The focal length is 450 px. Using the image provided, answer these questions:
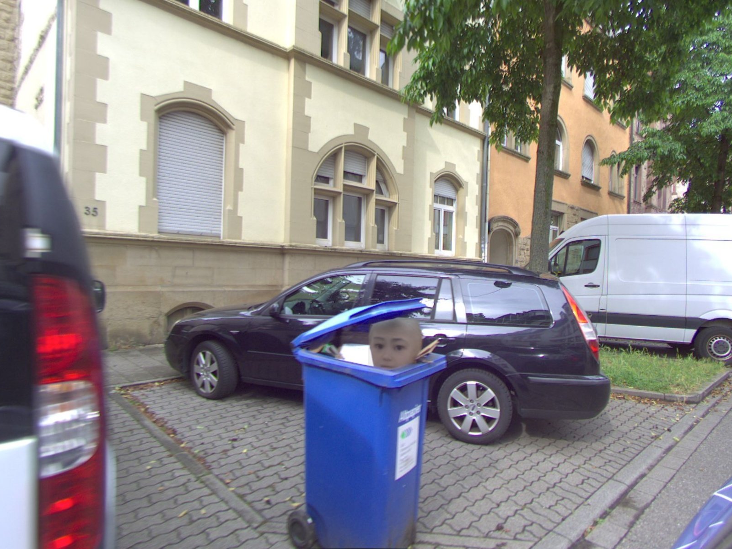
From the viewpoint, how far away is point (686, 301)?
8094 millimetres

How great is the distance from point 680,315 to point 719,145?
1420 cm

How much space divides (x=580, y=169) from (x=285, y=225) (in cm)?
1504

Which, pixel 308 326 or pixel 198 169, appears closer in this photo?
pixel 308 326

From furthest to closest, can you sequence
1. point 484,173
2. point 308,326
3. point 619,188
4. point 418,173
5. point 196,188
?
point 619,188
point 484,173
point 418,173
point 196,188
point 308,326

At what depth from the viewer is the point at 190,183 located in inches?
310

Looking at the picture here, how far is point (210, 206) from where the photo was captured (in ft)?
26.6

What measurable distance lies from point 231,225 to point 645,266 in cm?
756

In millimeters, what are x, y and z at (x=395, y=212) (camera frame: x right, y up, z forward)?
(717, 1449, 10995)

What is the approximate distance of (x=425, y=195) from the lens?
39.3ft

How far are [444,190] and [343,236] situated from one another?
3376 mm

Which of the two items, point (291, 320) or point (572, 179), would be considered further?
point (572, 179)

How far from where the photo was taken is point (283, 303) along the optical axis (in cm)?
455

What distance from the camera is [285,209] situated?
895cm

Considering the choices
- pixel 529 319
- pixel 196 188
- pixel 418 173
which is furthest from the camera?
pixel 418 173

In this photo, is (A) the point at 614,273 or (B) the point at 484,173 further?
(B) the point at 484,173

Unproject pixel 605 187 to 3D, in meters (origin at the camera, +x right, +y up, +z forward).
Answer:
(11.11, 3.88, 21.13)

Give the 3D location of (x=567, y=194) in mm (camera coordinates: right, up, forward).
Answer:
(8043, 3105, 18227)

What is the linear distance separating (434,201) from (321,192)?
4258 millimetres

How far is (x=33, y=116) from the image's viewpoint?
1.06m

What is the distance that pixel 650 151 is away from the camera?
15355mm

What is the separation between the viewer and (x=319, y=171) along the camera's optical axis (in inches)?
376

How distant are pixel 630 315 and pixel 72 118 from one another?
9.21 metres
